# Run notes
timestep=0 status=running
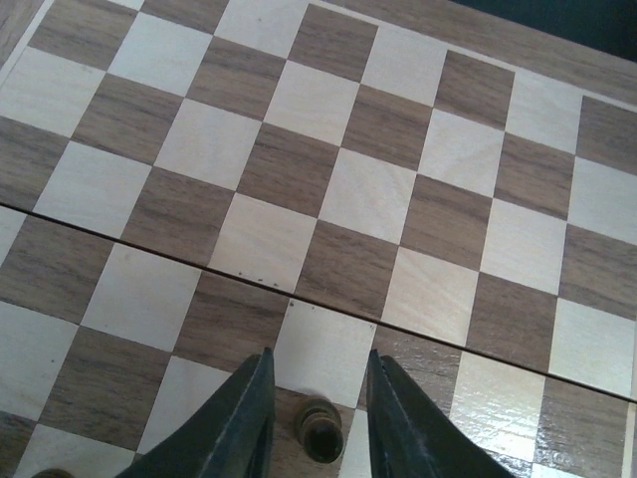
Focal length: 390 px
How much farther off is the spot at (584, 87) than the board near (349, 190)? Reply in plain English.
The extra depth of the spot at (584, 87) over the board near (349, 190) is 2.2 centimeters.

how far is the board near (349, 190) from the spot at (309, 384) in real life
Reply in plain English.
The spot at (309, 384) and the board near (349, 190) are 6.8 centimeters apart.

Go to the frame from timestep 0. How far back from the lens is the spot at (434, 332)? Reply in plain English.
The camera is separated from the spot at (434, 332) by 13.3 centimeters.

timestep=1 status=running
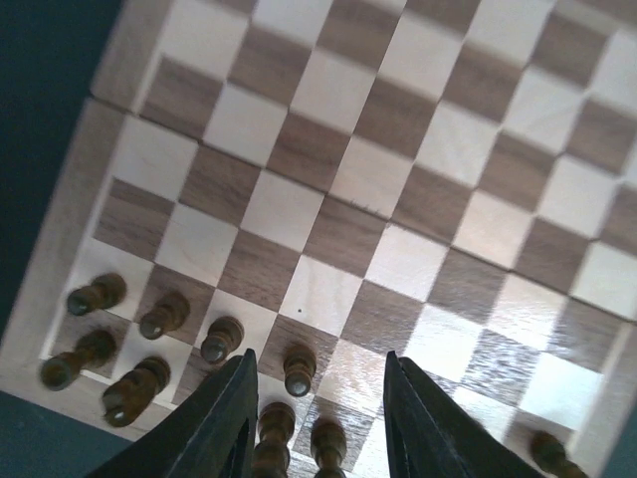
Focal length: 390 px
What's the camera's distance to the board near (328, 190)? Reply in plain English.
The range from the camera to the board near (328, 190) is 17.6 centimeters.

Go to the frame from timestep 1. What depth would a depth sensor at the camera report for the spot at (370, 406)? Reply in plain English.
Seen from the camera, the spot at (370, 406) lies at a depth of 18.3 centimeters.

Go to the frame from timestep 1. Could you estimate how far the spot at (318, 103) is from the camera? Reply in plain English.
The spot at (318, 103) has a depth from the camera of 17.4 centimeters.

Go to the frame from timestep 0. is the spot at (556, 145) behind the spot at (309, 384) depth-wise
yes

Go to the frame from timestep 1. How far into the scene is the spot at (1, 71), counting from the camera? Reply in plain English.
Seen from the camera, the spot at (1, 71) lies at a depth of 19.3 centimeters.

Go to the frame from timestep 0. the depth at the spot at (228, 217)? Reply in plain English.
From the look of it, the spot at (228, 217) is 13.5 centimeters from the camera.

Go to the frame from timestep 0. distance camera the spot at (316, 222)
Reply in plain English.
In camera coordinates, the spot at (316, 222) has a depth of 13.8 centimeters.

